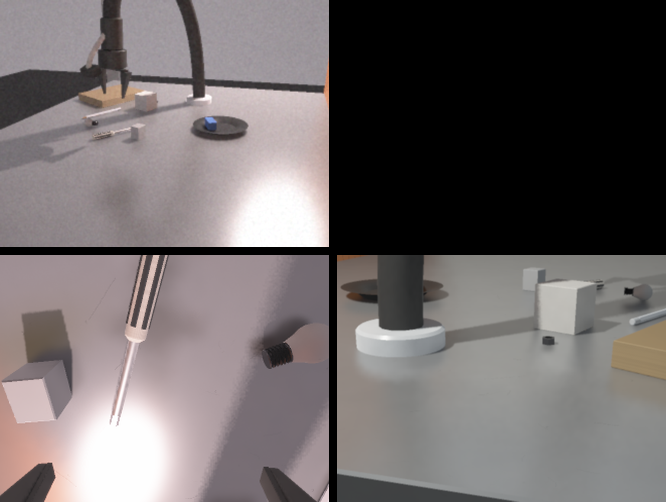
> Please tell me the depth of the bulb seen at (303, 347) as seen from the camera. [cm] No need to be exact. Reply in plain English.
16 centimeters.
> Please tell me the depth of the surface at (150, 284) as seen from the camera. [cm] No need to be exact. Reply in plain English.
15 centimeters.
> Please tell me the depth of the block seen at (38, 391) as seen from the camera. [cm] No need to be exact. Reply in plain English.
15 centimeters.
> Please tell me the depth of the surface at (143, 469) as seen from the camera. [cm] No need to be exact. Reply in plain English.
22 centimeters.
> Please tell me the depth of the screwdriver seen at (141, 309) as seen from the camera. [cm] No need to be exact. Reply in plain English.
15 centimeters.
